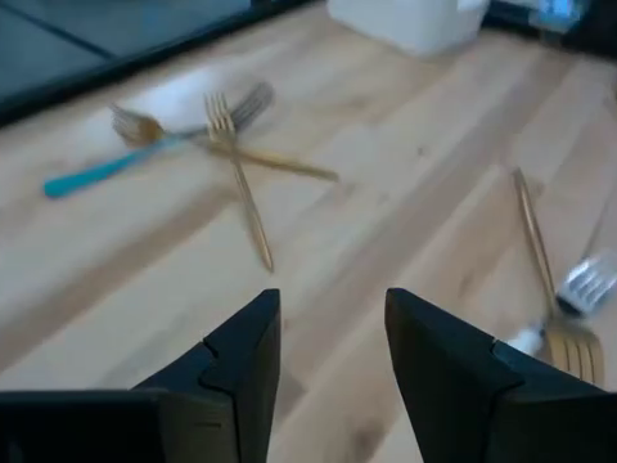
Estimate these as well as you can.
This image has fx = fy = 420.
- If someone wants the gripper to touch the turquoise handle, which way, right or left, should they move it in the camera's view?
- left
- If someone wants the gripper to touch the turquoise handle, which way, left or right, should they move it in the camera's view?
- left
